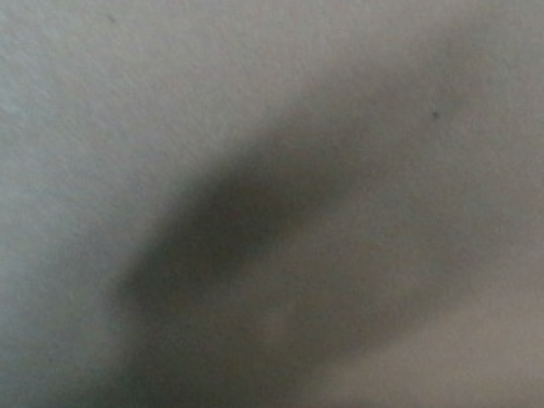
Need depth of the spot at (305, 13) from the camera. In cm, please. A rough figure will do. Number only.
13
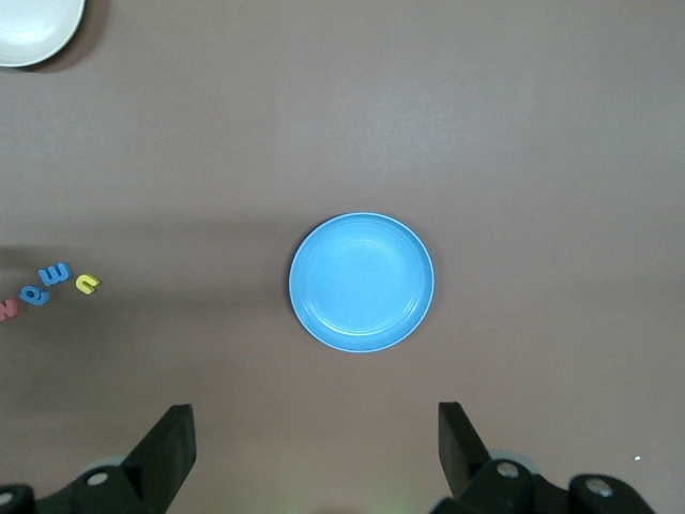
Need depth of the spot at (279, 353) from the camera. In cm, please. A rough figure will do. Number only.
60
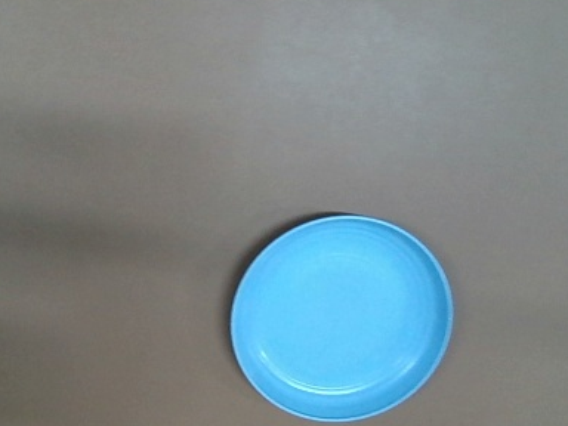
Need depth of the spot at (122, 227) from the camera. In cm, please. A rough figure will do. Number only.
49
